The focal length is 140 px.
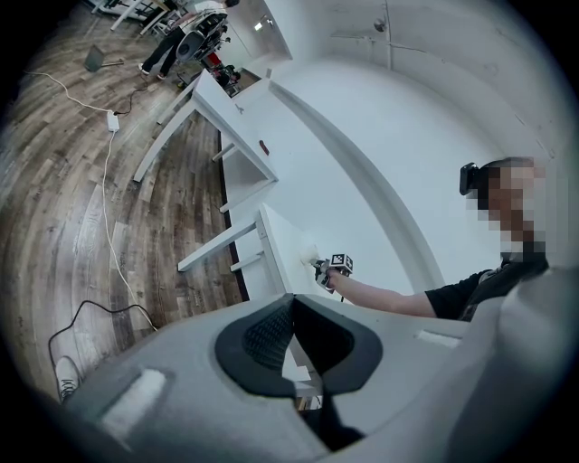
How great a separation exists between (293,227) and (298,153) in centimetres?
88.4

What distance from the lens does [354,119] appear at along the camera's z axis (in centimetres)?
102.3

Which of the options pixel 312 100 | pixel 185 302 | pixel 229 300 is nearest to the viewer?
pixel 185 302

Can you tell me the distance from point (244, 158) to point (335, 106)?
1.224m

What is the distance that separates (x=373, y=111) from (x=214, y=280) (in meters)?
2.085

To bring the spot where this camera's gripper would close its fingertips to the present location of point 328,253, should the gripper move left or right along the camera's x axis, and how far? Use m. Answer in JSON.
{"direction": "right", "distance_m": 0.271}

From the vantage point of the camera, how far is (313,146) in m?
1.269

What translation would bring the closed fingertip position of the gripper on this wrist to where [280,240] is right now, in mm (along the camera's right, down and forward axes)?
(-51, -2, 436)

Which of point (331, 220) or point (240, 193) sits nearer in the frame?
point (331, 220)

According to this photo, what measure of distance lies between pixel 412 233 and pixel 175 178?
1.947 meters

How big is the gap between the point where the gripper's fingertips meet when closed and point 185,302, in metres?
0.953

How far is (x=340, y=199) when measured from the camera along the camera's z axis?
3.414ft

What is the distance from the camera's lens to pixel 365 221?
932mm

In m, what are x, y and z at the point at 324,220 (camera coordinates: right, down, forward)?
(0.262, -0.055, 1.049)

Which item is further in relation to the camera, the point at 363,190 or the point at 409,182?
the point at 363,190

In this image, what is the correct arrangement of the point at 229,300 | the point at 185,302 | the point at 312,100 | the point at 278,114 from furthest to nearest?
the point at 278,114
the point at 312,100
the point at 229,300
the point at 185,302

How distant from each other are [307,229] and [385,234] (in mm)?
586

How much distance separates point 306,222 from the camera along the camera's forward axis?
3.602 ft

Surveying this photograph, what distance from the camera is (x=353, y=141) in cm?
96.6

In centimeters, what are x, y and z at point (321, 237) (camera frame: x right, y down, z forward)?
(23.4, 7.7, 102.3)

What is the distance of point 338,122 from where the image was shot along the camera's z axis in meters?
1.071

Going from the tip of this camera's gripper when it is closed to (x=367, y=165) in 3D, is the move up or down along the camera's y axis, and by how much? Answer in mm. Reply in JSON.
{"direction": "up", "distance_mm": 534}

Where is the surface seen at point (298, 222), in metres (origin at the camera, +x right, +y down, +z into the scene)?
(0.061, -0.043, 1.123)

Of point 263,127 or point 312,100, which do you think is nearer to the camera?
point 312,100

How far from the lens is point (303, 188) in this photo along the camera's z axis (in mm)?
1184

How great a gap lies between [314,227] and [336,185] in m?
0.396

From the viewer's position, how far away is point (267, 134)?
1575 millimetres
